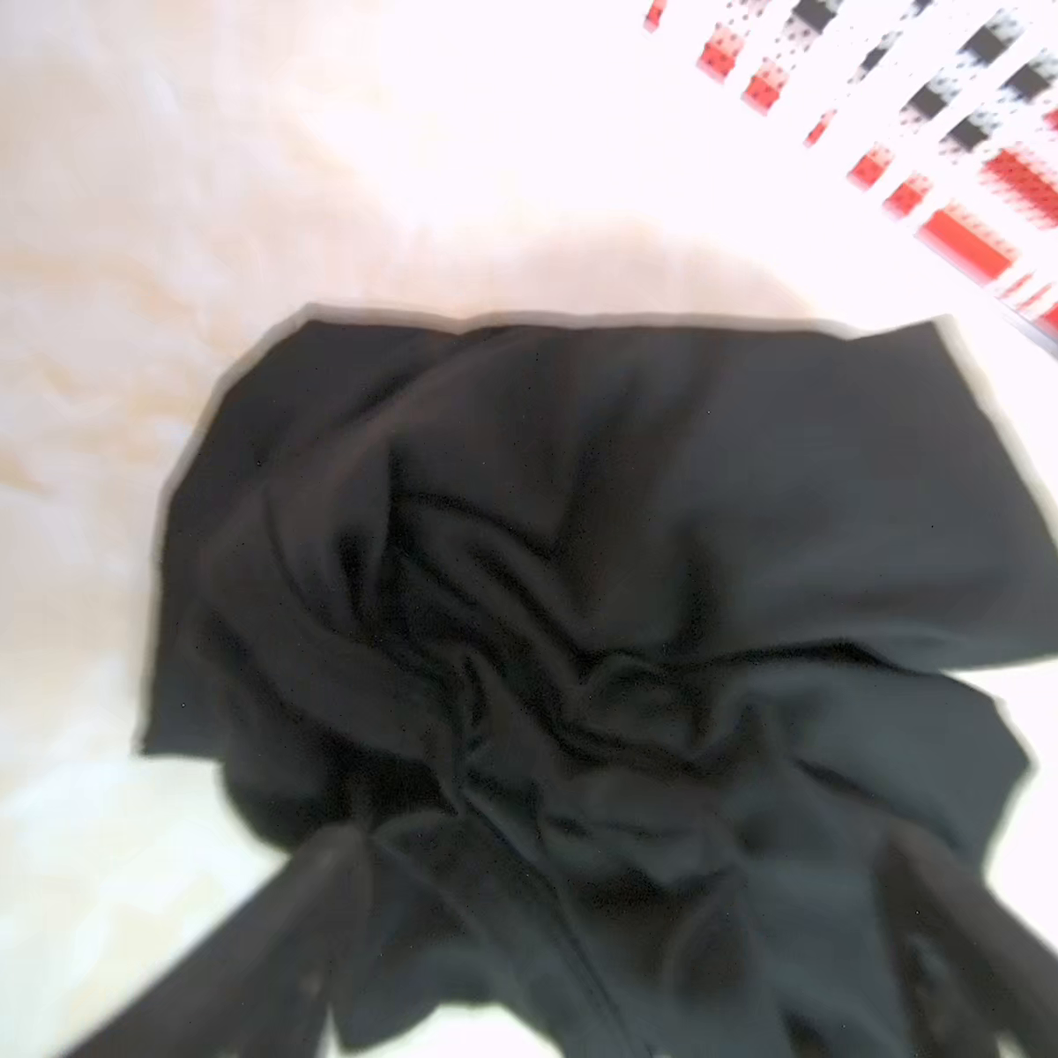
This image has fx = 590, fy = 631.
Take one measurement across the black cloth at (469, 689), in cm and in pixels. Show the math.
Physical size ≈ 21.5 cm
Opposite edges: (151, 689), (976, 691)
Size in pixels = √((976 - 151)² + (691 - 689)²) = 825 px
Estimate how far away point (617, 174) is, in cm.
26.2
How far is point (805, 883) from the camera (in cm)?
13.9
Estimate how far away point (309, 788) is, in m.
0.13
